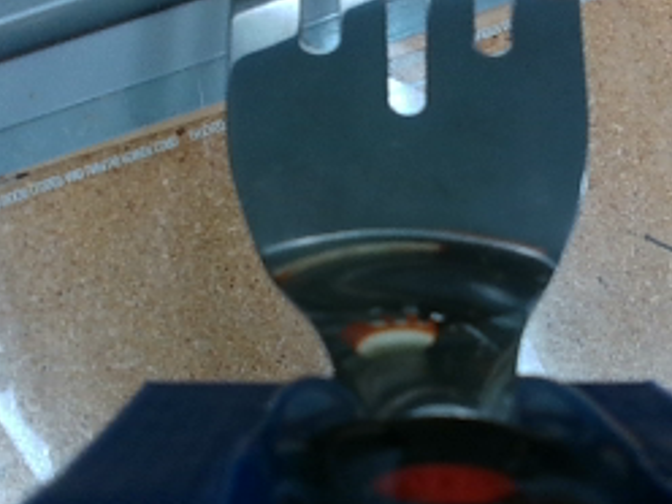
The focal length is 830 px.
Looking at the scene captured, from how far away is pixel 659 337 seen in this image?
269 millimetres

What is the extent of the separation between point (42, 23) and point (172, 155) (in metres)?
0.08

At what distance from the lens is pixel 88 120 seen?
197 mm

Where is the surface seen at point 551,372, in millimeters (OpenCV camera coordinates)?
(70, 39, 265)

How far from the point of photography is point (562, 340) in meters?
0.27

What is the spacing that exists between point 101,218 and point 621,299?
169 mm

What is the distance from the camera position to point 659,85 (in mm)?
280

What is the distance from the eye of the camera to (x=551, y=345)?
266mm

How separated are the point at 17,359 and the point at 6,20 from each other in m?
0.11

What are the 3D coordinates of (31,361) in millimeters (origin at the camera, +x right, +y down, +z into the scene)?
(-91, 33, 253)

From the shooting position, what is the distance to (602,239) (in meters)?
0.27

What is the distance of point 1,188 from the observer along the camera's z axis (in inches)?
7.76

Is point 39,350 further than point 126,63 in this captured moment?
Yes

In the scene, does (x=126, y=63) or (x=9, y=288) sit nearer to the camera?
(x=126, y=63)

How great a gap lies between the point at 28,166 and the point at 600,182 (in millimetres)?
177

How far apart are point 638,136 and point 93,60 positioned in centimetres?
17.8

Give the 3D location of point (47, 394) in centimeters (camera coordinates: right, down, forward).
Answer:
(-8.6, 4.2, 25.2)

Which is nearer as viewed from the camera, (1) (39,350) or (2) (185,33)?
(2) (185,33)

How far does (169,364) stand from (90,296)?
3.1cm

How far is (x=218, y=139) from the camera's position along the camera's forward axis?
265 mm

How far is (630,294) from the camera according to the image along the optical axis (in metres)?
0.27
